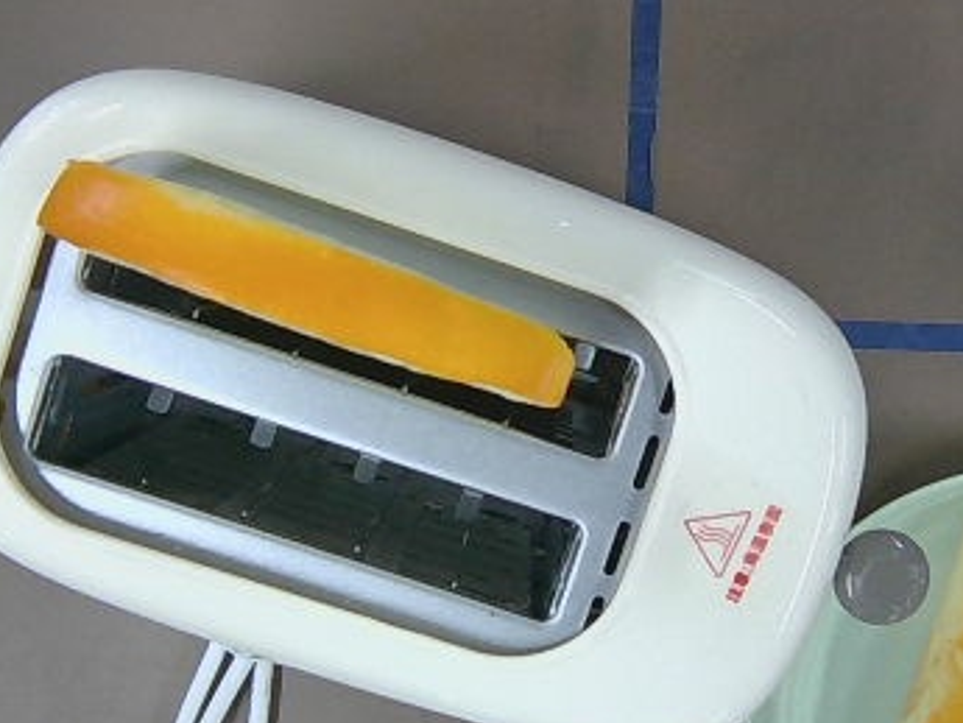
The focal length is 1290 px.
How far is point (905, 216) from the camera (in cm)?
45.9
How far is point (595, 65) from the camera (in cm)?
45.1
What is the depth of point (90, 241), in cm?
22.9
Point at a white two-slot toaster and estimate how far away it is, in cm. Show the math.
Pixel: (601, 570)
Endpoints: (307, 669), (479, 153)
Apparent span = sqrt((479 - 307)**2 + (669 - 153)**2) = 544 px
Actual span ~ 13.0 cm
Depth = focal length * actual span / apparent span = 1290 * 13.0 / 544 = 30.8 cm
